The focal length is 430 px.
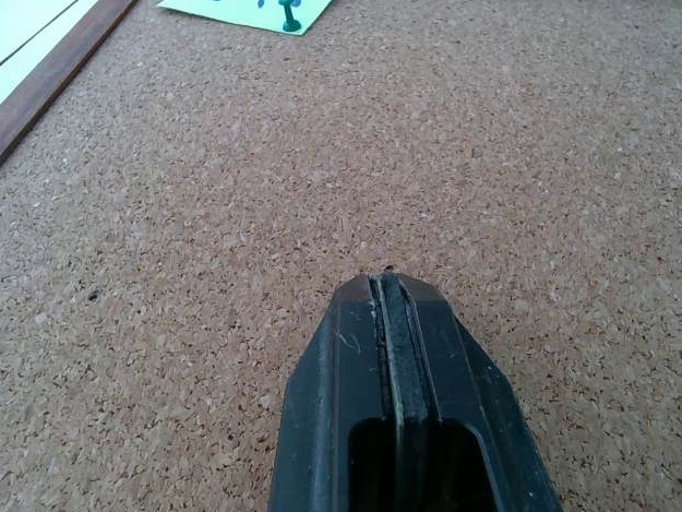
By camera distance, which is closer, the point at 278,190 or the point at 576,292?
the point at 576,292

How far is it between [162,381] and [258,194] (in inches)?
2.36

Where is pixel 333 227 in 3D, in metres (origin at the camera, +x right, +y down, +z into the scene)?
(-0.002, -0.008, 0.123)

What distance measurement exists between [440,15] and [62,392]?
197mm

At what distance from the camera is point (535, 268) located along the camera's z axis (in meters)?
0.112

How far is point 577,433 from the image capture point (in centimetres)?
8.9

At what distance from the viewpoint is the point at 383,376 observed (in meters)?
0.064

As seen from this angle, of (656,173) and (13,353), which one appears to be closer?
(13,353)

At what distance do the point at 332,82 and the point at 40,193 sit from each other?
108 millimetres

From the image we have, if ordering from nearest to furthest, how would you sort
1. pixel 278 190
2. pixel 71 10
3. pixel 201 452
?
pixel 201 452 < pixel 278 190 < pixel 71 10

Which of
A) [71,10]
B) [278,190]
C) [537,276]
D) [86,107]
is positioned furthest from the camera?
[71,10]

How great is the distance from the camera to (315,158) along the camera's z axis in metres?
0.139

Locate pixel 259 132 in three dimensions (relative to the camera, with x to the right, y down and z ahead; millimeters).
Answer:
(-28, -43, 148)

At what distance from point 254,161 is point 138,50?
9.4cm

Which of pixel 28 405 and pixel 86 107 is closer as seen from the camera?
pixel 28 405

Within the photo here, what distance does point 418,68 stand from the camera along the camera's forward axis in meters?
0.165

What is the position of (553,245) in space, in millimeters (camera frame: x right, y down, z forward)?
(58, -3, 116)

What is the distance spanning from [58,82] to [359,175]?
0.134 m

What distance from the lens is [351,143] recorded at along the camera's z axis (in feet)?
0.467

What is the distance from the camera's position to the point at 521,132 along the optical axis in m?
0.142

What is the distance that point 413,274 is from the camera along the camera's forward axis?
113 mm

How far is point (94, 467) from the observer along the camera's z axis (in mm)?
90

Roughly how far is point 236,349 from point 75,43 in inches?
6.80
